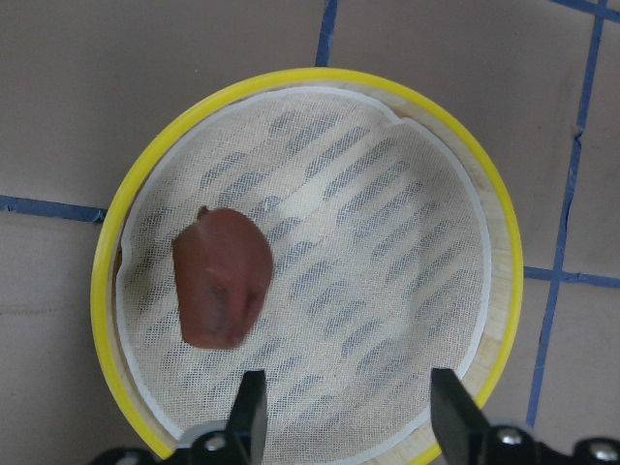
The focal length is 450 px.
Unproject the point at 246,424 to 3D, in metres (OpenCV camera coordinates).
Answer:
(-0.017, 0.051, 0.119)

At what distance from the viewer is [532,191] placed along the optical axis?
0.390 meters

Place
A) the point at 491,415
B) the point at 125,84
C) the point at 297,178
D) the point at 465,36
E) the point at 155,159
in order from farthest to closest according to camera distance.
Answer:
the point at 491,415
the point at 465,36
the point at 125,84
the point at 297,178
the point at 155,159

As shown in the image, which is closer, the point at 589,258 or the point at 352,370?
the point at 352,370

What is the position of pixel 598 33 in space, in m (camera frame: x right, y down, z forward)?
(0.253, -0.178, 0.395)

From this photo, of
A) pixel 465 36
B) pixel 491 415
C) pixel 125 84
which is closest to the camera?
pixel 125 84

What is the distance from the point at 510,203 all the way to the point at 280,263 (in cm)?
13.4

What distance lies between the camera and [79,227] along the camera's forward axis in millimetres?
302

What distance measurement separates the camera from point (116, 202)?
0.717ft

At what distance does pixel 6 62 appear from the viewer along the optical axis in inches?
11.17

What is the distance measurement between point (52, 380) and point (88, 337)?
0.120ft

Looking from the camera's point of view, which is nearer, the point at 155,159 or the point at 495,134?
the point at 155,159

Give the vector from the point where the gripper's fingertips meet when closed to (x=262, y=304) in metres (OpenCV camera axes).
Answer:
(-0.040, -0.019, 0.083)

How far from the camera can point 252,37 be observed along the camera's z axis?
32.0 centimetres

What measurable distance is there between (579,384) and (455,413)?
0.372 meters

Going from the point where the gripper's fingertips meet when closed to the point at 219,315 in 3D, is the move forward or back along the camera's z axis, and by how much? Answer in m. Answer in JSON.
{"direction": "forward", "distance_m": 0.064}

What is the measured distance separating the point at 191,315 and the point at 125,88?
17.1 cm

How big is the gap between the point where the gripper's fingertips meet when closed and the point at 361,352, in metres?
0.108

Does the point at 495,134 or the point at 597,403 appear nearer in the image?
the point at 495,134

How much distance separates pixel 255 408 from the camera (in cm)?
12.8

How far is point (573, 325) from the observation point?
41.2 centimetres

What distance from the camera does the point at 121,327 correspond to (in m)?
0.235

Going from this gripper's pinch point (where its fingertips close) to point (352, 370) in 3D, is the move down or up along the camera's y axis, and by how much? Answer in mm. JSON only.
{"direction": "down", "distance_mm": 23}

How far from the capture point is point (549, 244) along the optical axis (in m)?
0.398

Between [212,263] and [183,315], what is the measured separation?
3.3 centimetres

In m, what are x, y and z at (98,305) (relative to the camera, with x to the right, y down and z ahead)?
(-0.103, 0.034, 0.216)

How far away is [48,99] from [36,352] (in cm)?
16.8
